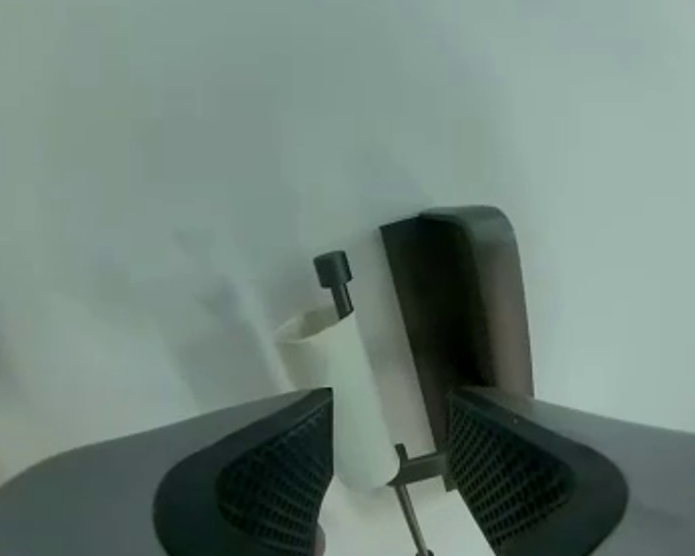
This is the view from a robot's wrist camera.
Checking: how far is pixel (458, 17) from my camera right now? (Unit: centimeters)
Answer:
Roughly 18 centimeters from the viewpoint.
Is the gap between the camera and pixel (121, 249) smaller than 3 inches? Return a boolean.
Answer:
False
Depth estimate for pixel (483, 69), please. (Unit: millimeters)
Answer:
That's 187 millimeters.
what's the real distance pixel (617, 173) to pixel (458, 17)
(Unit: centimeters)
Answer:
Just about 21 centimeters.
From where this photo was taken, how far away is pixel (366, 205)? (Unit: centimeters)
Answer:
Close to 21 centimeters.
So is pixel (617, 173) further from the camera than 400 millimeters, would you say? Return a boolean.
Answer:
False
